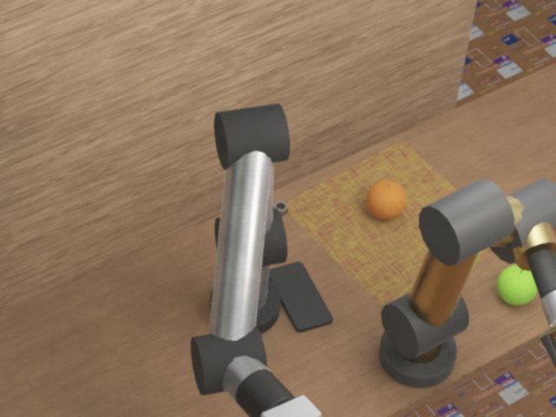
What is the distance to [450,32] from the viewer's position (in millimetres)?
3729

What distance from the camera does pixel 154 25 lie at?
3.155m

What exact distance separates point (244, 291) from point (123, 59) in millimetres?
646

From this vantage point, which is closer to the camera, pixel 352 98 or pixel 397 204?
pixel 397 204

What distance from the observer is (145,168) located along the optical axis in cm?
342.4

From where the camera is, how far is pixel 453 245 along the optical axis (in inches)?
104.04

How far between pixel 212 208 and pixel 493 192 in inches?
42.82

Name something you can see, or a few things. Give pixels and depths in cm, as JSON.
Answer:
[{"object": "phone", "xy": [300, 297], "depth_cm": 306.5}]

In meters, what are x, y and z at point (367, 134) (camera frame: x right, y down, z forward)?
(0.193, -0.161, 3.806)

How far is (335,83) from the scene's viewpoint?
3.609 meters

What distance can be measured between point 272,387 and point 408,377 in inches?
14.88

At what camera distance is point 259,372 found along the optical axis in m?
2.663

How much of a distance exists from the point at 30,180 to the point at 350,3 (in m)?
0.726

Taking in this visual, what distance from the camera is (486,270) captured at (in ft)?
10.326

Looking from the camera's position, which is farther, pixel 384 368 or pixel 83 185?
pixel 83 185

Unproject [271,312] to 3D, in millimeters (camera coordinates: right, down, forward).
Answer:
(-11, 178, 3005)

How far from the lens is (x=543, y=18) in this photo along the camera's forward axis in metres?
4.786
